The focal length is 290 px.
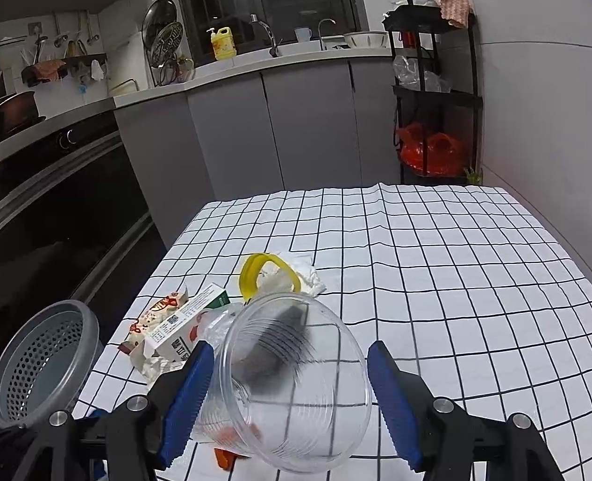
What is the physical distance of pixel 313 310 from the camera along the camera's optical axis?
148 millimetres

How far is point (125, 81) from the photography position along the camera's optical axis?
1231 mm

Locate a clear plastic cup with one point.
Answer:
[296, 383]

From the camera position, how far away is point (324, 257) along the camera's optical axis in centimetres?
40.3

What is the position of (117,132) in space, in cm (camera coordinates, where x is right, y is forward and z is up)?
(-54.3, 72.5, 35.8)

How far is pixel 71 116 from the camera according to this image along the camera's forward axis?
0.515m

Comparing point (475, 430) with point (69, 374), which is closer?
point (475, 430)

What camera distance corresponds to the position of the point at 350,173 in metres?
1.264

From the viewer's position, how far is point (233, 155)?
128.4 centimetres

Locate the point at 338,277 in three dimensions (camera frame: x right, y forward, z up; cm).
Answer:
(5.4, 35.8, -4.6)

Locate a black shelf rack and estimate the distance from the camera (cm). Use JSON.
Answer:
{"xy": [436, 88], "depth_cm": 73.2}

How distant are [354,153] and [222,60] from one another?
109.8cm

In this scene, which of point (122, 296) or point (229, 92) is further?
point (229, 92)

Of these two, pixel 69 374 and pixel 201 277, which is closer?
pixel 69 374

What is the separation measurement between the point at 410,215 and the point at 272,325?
0.389 metres

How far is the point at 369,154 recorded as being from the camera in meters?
1.201

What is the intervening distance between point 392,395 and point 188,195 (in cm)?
120.4

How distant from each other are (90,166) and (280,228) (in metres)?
0.578

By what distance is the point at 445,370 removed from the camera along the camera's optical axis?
22.1cm
